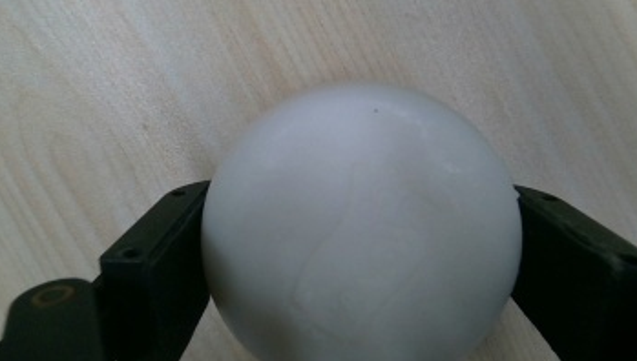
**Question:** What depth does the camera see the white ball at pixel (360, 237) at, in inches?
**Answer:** Around 2.7 in

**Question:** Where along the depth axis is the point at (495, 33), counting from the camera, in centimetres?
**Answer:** Around 10.5 cm

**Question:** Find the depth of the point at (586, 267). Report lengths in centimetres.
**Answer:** Around 6.8 cm

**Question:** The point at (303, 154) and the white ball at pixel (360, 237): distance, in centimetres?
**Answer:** Around 1.7 cm

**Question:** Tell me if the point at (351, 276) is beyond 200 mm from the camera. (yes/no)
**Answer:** No

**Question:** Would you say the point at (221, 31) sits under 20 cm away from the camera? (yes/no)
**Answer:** Yes

